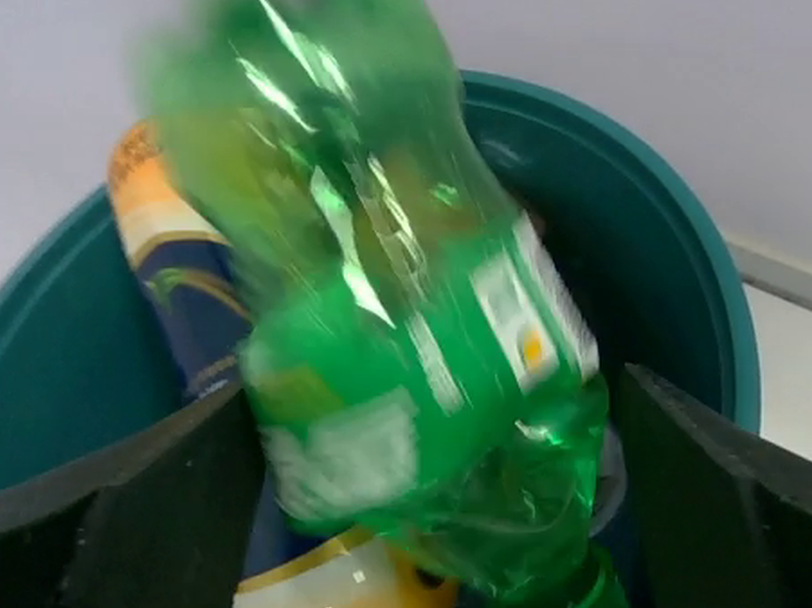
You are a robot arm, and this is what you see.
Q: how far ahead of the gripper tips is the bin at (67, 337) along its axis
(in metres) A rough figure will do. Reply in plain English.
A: Counting only the direction the gripper points, the bin at (67, 337) is ahead of the jaw tips by 0.07 metres.
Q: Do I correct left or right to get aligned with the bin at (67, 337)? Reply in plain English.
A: Horizontally, the bin at (67, 337) is offset from the gripper to the left.
